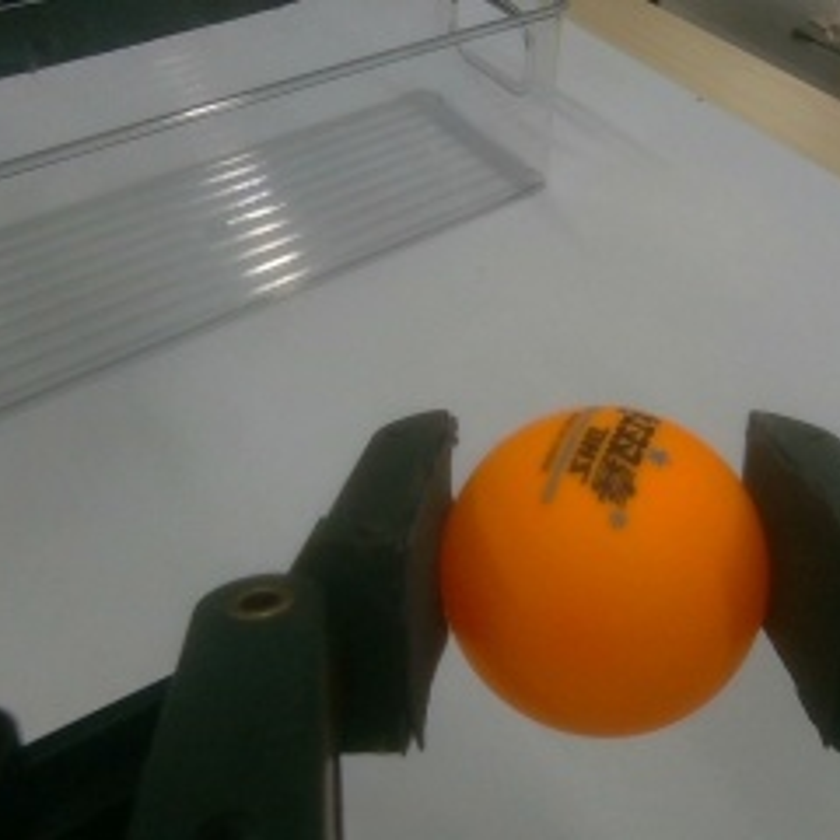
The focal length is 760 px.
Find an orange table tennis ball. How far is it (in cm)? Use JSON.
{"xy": [600, 558], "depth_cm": 7.0}
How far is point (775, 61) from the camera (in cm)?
183.9
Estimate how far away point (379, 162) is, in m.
0.314
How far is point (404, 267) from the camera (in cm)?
27.8
